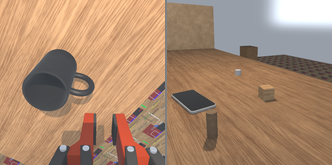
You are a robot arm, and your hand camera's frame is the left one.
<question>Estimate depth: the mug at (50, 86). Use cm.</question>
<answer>32 centimetres</answer>
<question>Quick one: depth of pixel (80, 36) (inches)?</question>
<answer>12 inches</answer>
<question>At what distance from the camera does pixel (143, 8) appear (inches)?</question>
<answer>11 inches</answer>
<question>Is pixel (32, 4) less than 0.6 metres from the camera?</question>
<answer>Yep</answer>
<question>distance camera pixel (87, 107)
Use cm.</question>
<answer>37 centimetres</answer>
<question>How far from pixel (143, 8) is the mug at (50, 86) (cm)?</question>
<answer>20 centimetres</answer>
